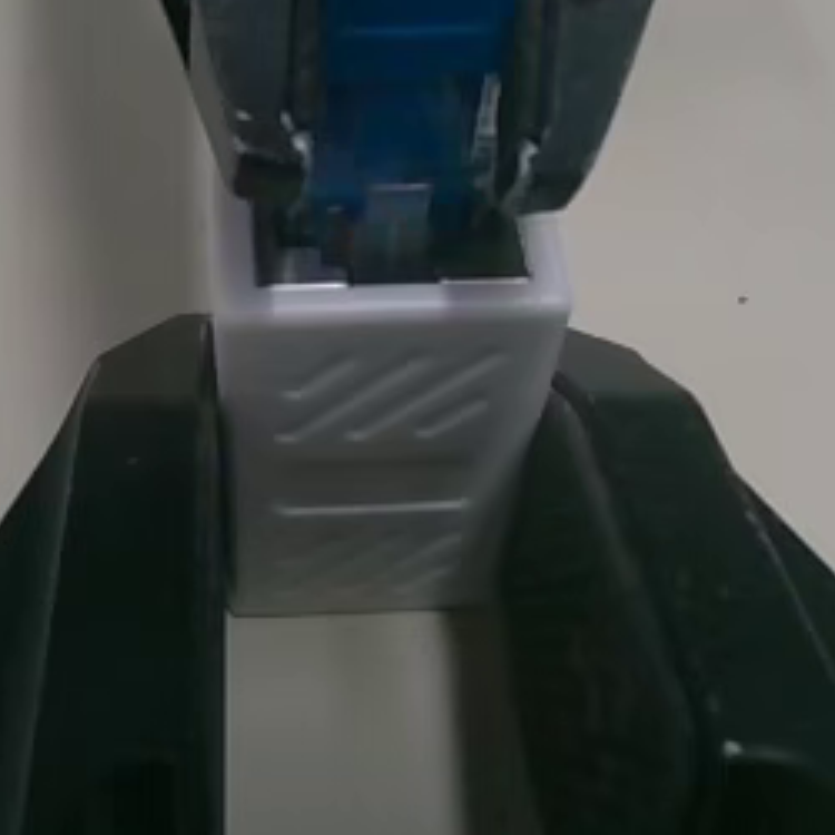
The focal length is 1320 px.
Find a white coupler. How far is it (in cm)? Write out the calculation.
Location: (389, 499)
Endpoints: (222, 410), (539, 410)
Size in pixels = 539 - 222 = 317 px
Actual size ≈ 1.9 cm
Distance from the camera = focal length · actual size / size in pixels = 1320 · 1.9 / 317 = 7.9 cm
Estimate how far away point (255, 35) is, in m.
0.07
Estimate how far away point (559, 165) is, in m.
0.07
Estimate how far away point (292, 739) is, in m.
0.09
